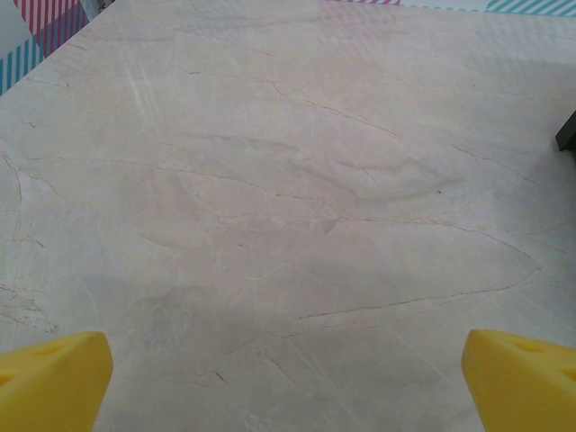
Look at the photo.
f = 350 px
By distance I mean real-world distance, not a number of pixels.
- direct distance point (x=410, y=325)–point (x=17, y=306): 176mm
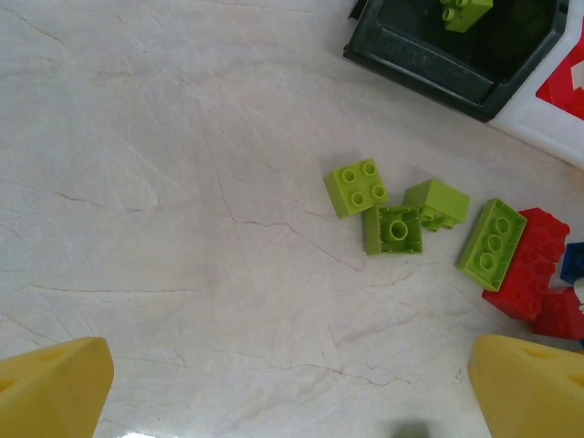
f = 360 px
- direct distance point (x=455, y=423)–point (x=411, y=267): 111mm
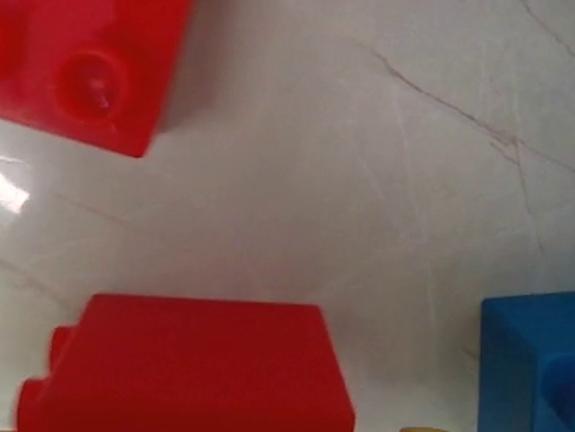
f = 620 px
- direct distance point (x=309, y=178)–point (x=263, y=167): 7mm
